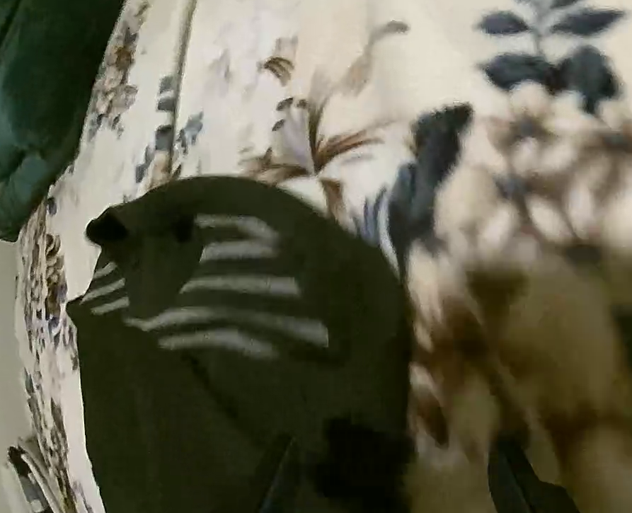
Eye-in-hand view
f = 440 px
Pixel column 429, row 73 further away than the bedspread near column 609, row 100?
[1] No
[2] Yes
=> [2] Yes
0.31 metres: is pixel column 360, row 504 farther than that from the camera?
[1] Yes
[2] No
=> [2] No
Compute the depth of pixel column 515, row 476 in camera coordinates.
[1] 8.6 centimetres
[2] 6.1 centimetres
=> [1] 8.6 centimetres
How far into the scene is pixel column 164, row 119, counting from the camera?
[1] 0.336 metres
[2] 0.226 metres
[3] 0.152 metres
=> [1] 0.336 metres
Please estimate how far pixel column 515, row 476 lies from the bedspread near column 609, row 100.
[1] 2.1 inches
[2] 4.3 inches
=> [2] 4.3 inches
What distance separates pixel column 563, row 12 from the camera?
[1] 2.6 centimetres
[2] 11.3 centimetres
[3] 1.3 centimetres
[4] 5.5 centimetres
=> [2] 11.3 centimetres
